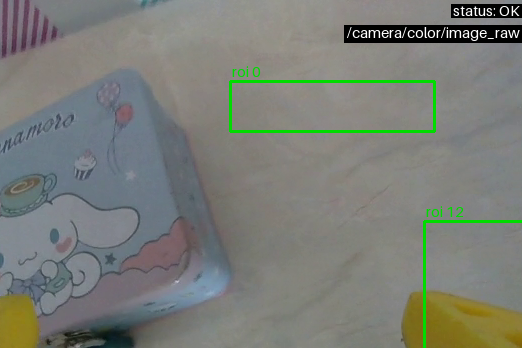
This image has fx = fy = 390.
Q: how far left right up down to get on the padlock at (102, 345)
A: Move 6 cm left and 11 cm down.
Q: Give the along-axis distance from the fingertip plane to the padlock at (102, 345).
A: 8 cm from the fingertips.
